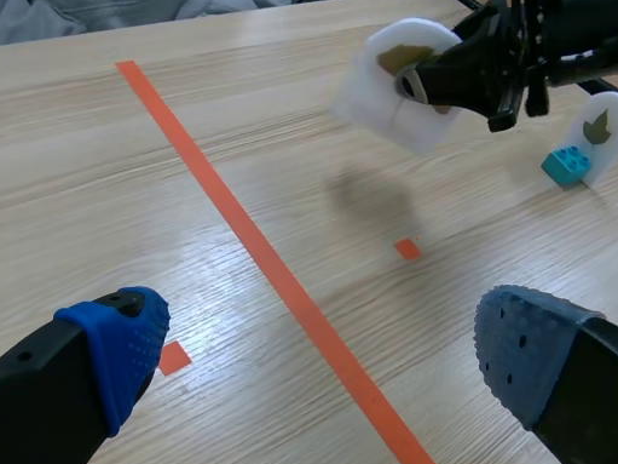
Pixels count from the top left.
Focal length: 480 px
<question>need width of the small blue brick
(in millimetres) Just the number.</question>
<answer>39</answer>
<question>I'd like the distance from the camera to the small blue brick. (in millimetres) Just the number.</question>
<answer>483</answer>
